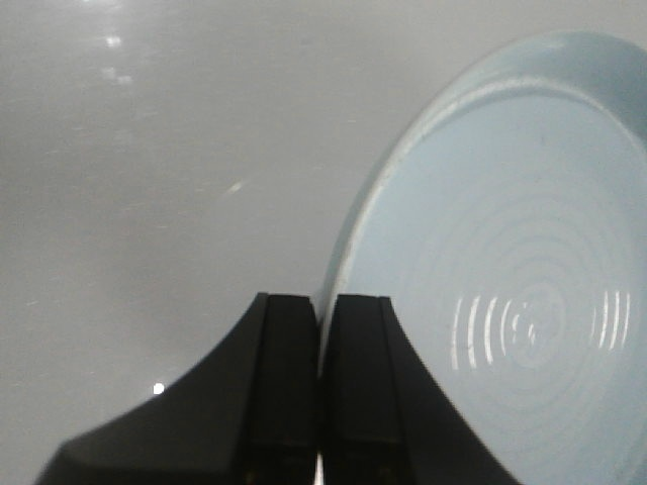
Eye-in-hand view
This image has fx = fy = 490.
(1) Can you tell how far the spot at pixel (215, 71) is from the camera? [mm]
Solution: around 222 millimeters
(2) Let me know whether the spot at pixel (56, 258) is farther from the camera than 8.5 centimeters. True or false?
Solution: true
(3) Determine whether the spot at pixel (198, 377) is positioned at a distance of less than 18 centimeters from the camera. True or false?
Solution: true
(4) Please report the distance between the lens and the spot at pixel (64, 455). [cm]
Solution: around 6.4 centimeters
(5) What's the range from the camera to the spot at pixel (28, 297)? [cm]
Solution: around 19.0 centimeters
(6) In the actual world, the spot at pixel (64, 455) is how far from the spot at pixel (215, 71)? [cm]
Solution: around 18.5 centimeters
